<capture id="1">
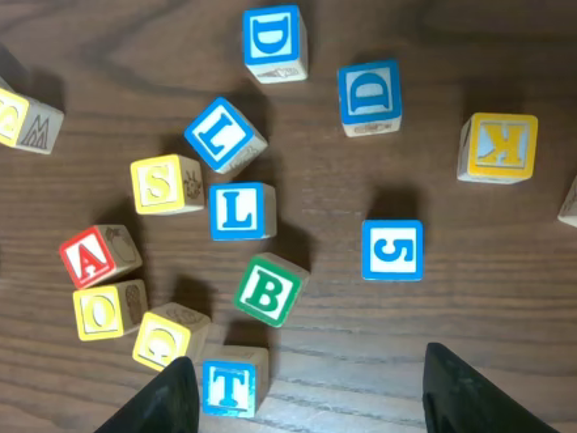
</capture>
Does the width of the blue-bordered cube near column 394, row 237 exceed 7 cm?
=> No.
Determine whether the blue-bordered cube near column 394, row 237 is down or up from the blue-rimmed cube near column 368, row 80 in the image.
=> Down.
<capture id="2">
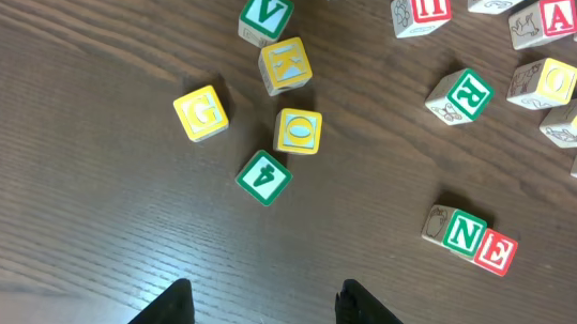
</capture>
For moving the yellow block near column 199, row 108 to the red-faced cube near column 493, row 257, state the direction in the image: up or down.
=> Down.
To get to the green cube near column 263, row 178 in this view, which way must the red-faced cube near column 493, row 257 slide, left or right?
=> Left.
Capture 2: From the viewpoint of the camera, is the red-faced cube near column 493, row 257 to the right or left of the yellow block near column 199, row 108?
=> Right.
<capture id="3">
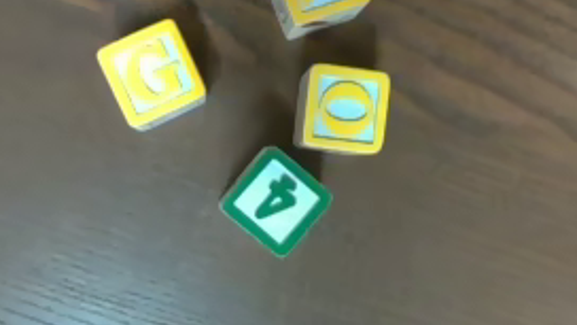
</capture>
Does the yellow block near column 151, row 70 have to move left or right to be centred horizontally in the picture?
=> Right.
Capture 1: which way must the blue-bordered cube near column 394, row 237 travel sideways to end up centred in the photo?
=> Left.
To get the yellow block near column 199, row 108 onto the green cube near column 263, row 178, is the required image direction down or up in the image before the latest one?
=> Down.
